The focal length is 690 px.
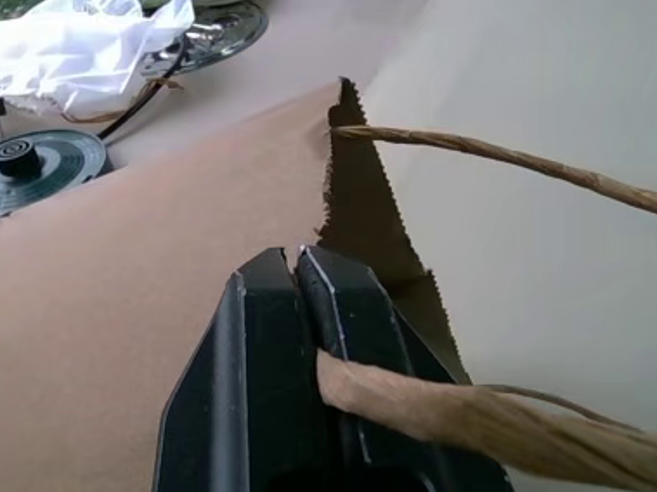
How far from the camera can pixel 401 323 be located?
0.07 m

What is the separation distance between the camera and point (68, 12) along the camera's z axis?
23.51 inches

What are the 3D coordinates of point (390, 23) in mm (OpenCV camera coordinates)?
(53, -193, 604)

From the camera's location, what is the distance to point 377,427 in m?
0.06

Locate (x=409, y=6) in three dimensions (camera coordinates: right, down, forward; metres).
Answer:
(0.072, -0.216, 0.629)

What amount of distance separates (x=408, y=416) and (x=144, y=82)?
1.717 feet

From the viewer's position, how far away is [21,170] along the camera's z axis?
17.12 inches

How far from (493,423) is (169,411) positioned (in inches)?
1.16

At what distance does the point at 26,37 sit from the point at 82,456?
535 mm

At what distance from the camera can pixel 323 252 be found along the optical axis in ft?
0.30

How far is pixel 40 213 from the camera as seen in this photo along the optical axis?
0.24m

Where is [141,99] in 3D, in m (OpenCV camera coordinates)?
(-0.147, -0.115, 0.524)

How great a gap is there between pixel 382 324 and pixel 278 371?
1.3cm

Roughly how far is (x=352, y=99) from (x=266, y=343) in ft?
0.39

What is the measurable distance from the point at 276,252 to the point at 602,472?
49 millimetres

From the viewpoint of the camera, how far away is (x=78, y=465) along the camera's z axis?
0.13 m

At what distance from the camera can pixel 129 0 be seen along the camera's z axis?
1.950ft

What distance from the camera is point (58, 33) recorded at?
554 mm
